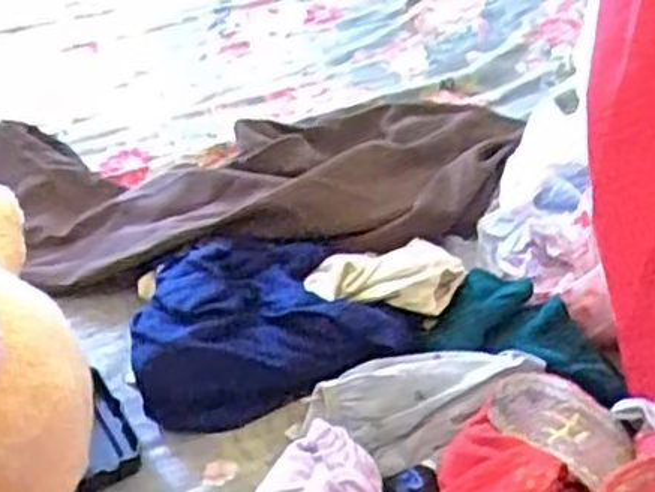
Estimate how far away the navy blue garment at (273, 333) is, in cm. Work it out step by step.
Edge pixels: (159, 425), (415, 314)
Actual size ≈ 20.8 cm
Size in pixels = √((415 − 159)² + (425 − 314)²) = 279 px
Focal length ≈ 930 px
Depth = focal length × actual size ÷ size in pixels = 930 × 20.8 ÷ 279 = 69.3 cm
